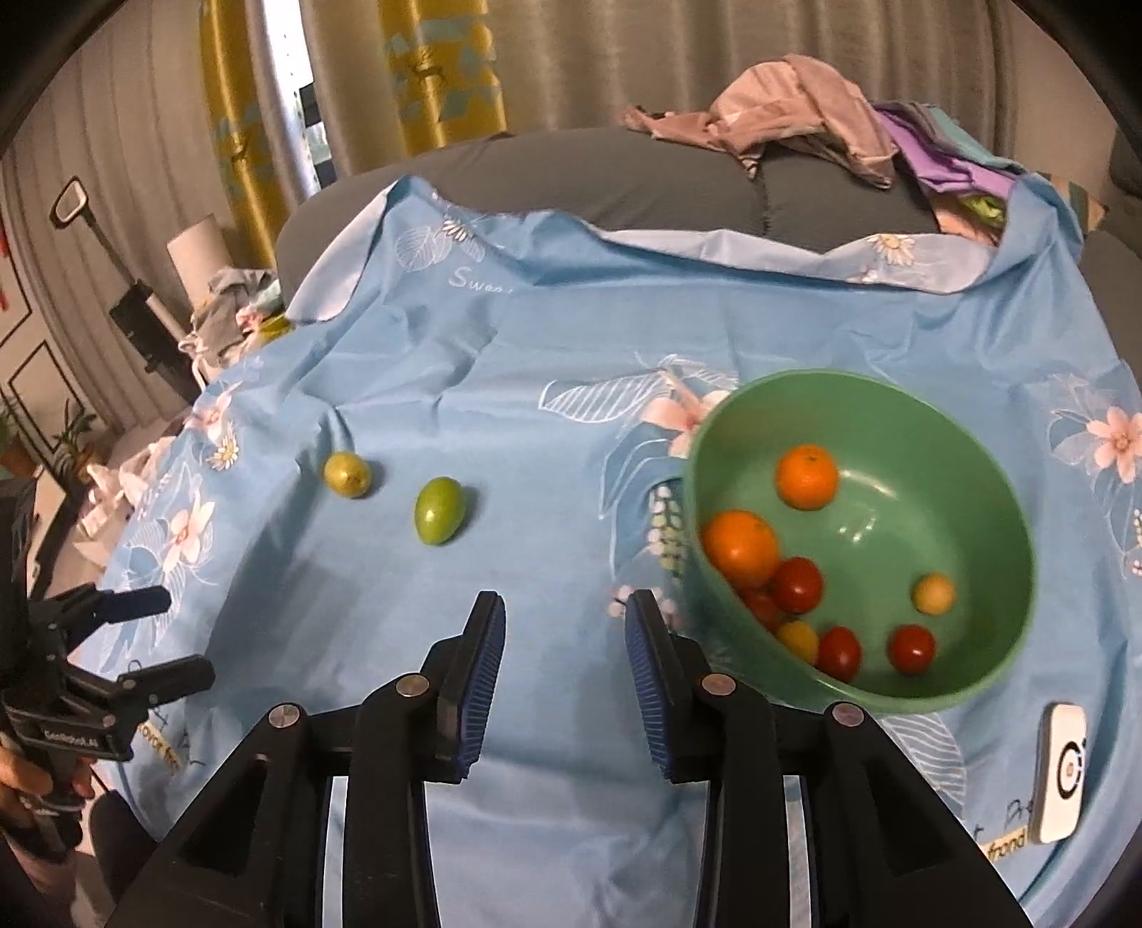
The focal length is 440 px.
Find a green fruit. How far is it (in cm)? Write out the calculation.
Position in the image: (437, 517)
Edge pixels: (440, 477), (440, 544)
Apparent size = 544 − 477 = 67 px
Actual size ≈ 4.3 cm
Depth = focal length × actual size ÷ apparent size = 440 × 4.3 ÷ 67 = 28.2 cm
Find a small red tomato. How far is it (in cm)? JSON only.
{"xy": [794, 587], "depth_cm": 20.3}
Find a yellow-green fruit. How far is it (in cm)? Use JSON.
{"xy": [347, 472], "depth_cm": 29.8}
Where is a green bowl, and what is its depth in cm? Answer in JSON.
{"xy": [921, 500], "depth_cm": 22.3}
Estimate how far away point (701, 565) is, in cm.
16.3
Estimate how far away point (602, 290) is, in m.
0.50
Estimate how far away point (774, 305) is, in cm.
43.2
